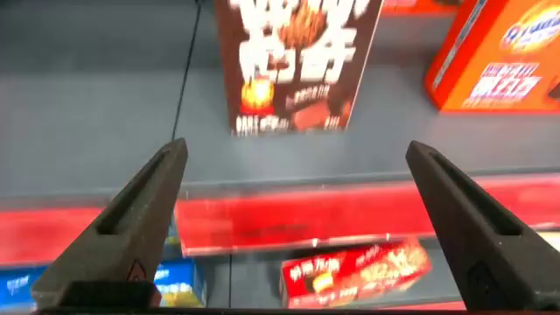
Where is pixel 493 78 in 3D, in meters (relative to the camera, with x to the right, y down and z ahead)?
(0.158, -0.058, 0.208)

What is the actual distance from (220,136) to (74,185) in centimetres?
9.9

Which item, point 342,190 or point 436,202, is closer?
point 436,202

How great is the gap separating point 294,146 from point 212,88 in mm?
93

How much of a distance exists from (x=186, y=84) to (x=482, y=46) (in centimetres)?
22.5

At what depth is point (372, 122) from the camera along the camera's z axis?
0.223 metres

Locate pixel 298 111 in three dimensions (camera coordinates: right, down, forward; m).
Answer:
(0.014, -0.032, 0.203)

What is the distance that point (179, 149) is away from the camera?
112mm

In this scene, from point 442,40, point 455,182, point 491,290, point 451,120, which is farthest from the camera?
point 442,40

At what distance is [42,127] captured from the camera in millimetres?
217

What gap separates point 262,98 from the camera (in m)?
0.192

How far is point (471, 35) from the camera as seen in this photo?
0.641ft

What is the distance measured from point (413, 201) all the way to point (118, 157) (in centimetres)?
20.7

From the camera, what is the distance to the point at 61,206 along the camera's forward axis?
0.586 feet

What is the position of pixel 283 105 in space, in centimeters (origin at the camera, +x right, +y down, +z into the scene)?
(0.3, -3.6, 19.8)

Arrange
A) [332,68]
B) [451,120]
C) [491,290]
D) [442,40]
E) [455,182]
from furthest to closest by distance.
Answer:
[442,40] > [451,120] > [332,68] > [455,182] > [491,290]

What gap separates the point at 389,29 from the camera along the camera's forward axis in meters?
0.309

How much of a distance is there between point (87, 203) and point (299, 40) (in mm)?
166

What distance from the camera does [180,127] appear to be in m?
0.217

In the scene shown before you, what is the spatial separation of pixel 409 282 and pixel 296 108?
16.22 inches

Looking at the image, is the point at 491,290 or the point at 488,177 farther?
the point at 488,177

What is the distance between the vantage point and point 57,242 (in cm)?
19.0
